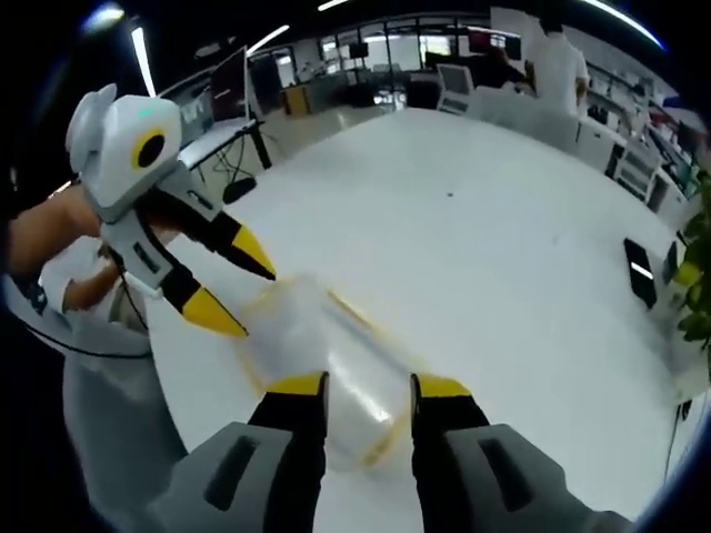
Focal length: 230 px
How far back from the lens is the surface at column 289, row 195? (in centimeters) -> ~46.8 cm
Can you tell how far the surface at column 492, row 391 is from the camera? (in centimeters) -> ~19.2 cm
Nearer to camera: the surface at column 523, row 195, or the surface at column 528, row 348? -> the surface at column 528, row 348
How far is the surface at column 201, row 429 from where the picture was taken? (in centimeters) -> ~19.0 cm
